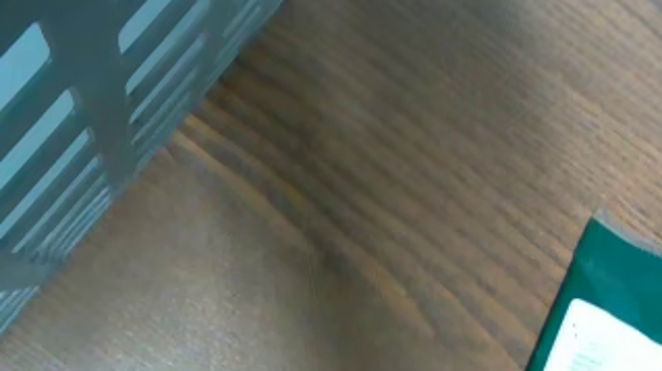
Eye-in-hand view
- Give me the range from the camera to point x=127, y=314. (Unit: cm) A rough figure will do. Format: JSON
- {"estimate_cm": 27}
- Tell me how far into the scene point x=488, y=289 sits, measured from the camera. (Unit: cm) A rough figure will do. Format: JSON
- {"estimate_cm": 30}
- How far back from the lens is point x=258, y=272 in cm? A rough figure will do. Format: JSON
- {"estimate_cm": 28}
